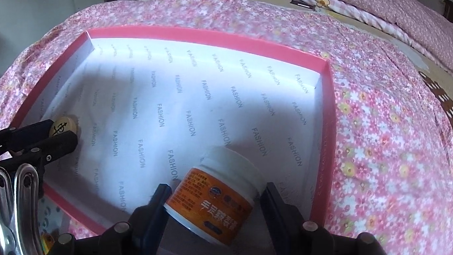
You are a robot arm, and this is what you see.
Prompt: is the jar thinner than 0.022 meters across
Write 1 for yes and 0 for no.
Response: 0

